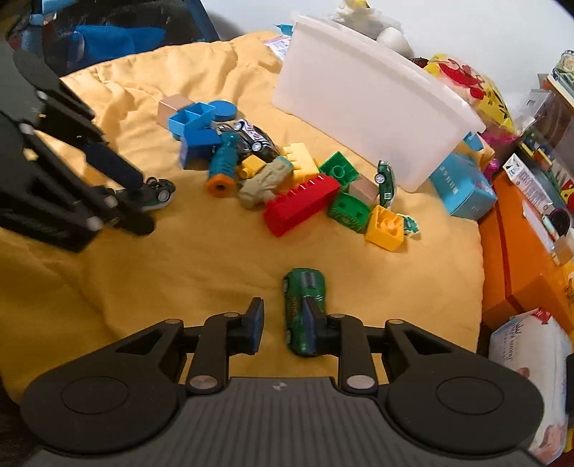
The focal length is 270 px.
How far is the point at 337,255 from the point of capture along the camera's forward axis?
0.713 feet

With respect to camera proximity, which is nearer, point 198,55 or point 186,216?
point 186,216

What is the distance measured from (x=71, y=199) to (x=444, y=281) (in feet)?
1.001

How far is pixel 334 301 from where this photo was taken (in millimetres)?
191

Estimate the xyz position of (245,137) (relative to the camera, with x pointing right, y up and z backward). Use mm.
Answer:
(-37, 102, -248)

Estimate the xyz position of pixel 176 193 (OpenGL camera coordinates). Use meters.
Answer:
(-0.087, 0.039, -0.203)

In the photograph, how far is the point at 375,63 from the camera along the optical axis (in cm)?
23.0

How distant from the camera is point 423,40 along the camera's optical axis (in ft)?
1.652

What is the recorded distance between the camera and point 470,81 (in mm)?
359

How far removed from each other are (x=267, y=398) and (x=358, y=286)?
0.166 metres

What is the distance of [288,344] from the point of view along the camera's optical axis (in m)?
0.161

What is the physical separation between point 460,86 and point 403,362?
21.54 inches

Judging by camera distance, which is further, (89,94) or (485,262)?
(485,262)

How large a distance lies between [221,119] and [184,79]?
10.9 cm

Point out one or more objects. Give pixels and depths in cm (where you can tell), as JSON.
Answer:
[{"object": "translucent white plastic tub", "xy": [370, 108], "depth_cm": 27.3}, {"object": "long red plastic building brick", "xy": [301, 208], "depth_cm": 20.2}, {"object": "wrinkled yellow cloth", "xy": [201, 259], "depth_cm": 17.8}, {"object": "bright green die-cast toy car", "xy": [296, 304]}, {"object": "black-and-white toy car", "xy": [253, 138], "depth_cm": 24.5}, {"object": "blue open-sided plastic block", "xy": [196, 124], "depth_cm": 22.8}]

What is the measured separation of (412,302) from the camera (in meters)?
0.211

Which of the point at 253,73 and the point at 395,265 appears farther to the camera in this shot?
the point at 253,73

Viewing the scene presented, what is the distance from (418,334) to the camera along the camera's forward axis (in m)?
0.076
